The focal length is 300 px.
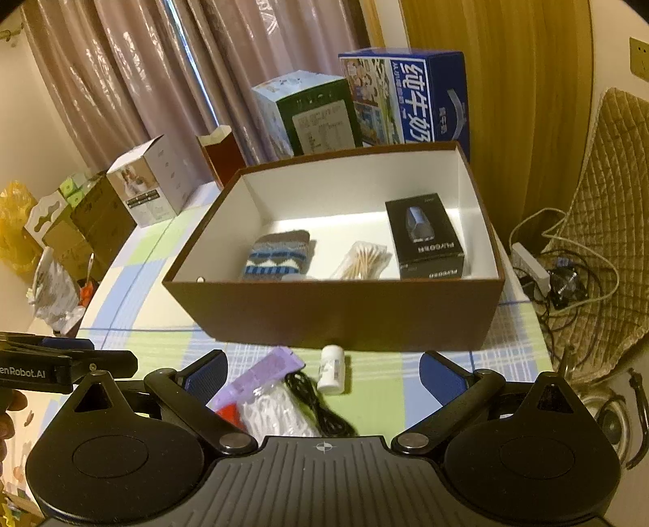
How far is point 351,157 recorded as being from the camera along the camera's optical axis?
0.406 metres

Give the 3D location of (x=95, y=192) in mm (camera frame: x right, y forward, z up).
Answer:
(-1048, 1052, 399)

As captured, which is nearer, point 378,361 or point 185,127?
point 378,361

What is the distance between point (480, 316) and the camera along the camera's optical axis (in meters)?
0.239

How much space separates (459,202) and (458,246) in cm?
12.4

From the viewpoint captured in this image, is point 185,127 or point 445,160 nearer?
point 445,160

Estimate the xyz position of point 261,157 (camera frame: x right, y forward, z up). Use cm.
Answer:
(-33.2, 148.2, 63.9)

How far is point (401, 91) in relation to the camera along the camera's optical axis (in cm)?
43.9

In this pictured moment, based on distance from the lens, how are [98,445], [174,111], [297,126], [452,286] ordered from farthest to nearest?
[174,111] → [297,126] → [452,286] → [98,445]

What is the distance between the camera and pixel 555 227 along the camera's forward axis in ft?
2.297

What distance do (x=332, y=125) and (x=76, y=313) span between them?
1184 mm

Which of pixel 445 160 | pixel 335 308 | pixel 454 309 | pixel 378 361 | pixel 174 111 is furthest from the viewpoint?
pixel 174 111

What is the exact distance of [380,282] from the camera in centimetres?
23.1

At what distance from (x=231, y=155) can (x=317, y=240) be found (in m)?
0.287

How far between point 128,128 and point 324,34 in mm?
1126

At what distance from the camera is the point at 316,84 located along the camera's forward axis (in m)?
0.410

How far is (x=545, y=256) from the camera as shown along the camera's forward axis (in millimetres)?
712

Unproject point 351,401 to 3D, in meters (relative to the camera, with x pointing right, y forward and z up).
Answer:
(0.028, 0.291, -0.125)

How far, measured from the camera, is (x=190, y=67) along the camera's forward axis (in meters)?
1.073

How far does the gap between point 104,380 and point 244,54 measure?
4.905 ft

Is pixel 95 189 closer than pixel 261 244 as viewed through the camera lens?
No

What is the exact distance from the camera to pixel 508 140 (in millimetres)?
578

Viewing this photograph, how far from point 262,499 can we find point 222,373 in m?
0.083
